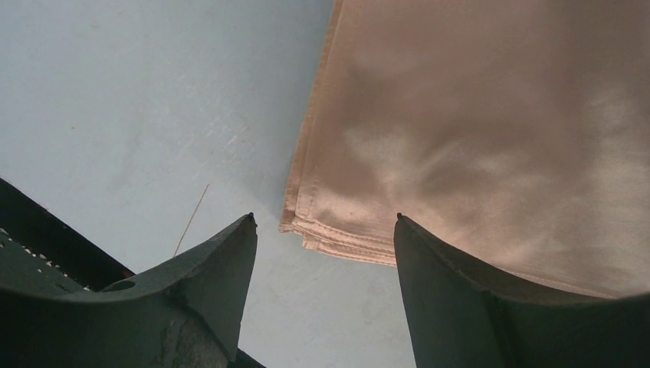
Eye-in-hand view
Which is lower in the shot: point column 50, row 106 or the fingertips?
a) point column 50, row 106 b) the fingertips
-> b
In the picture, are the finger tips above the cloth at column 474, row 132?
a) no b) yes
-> a
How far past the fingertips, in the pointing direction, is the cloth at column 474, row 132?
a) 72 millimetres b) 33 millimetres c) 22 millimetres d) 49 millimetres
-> b
